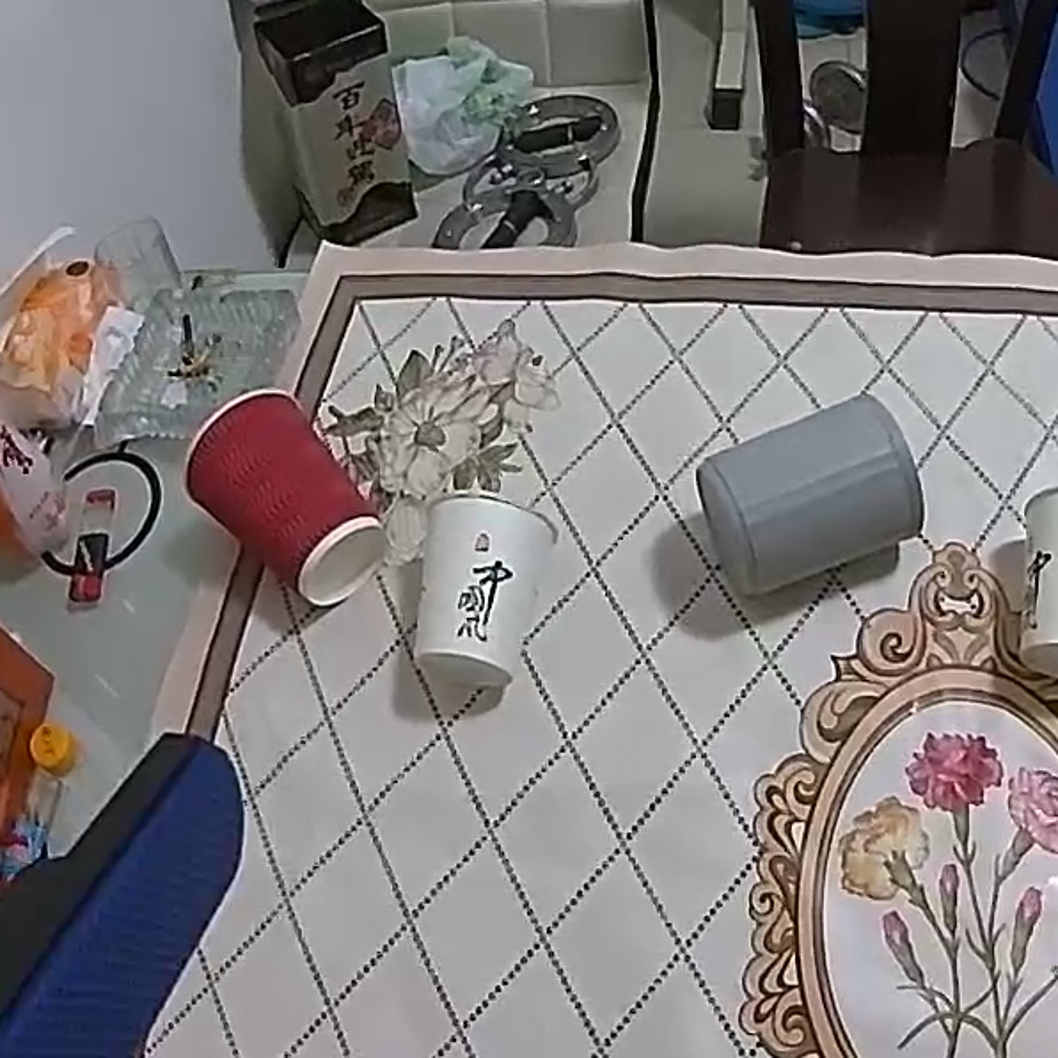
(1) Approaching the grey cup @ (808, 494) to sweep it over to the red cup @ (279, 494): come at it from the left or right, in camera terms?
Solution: right
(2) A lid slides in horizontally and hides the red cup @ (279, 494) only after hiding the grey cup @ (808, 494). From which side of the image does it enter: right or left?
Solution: right
